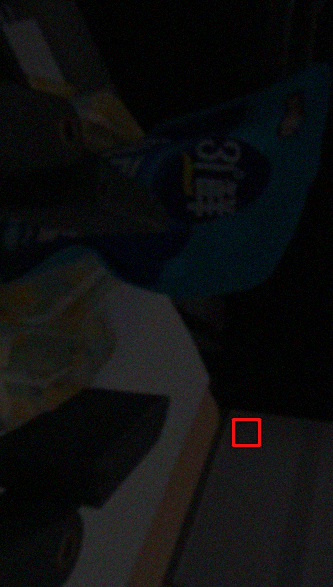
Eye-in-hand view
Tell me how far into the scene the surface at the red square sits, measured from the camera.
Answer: 169.0cm.
